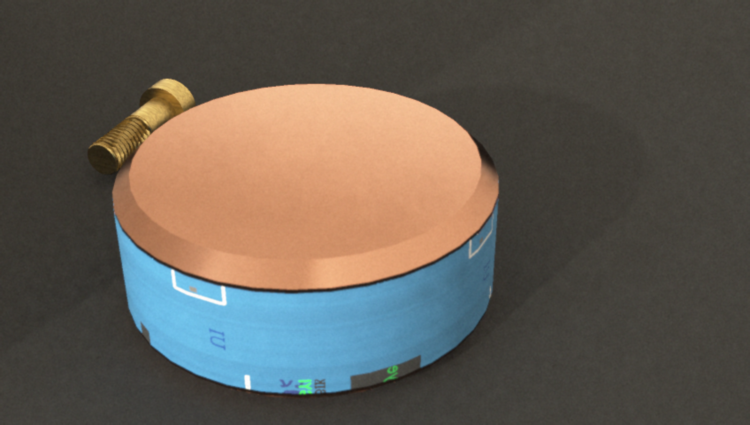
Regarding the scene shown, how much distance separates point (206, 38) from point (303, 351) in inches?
7.77

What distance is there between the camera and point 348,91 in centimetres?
26.8

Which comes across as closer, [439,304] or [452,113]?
[439,304]

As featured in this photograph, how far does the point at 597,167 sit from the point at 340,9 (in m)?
0.141

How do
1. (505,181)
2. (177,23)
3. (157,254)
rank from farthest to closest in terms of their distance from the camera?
1. (177,23)
2. (505,181)
3. (157,254)

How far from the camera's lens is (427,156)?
24.1 centimetres

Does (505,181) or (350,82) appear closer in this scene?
(505,181)

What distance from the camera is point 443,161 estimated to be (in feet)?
0.783

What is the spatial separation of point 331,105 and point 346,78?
0.096 meters

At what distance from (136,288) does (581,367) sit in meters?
0.096

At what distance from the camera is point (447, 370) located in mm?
233

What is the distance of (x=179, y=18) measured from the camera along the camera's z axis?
400mm

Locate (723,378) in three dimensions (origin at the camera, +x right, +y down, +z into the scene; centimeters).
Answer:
(7.4, 3.5, 23.0)

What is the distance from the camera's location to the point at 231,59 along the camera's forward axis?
1.209ft

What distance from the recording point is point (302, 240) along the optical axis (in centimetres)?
21.3

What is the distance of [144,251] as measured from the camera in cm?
21.8

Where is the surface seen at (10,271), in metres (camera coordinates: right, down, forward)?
(-0.089, 0.014, 0.265)

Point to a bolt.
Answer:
[140,125]
